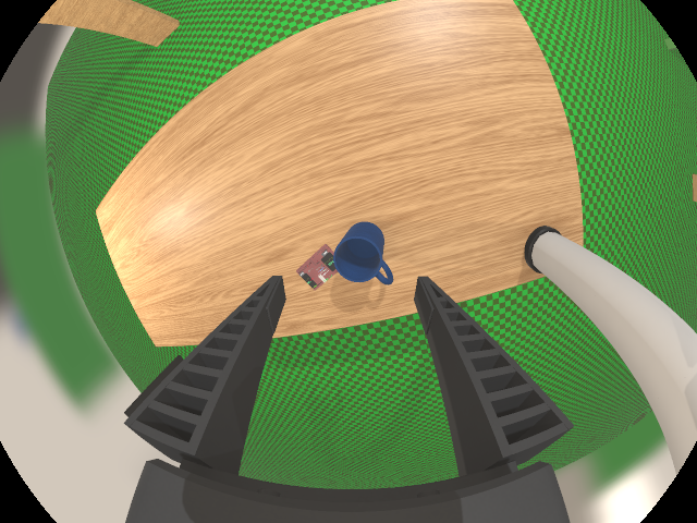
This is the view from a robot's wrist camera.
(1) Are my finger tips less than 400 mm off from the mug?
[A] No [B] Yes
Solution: B
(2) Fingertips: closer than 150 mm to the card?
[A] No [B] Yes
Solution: A
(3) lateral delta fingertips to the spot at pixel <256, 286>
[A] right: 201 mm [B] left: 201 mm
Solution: B
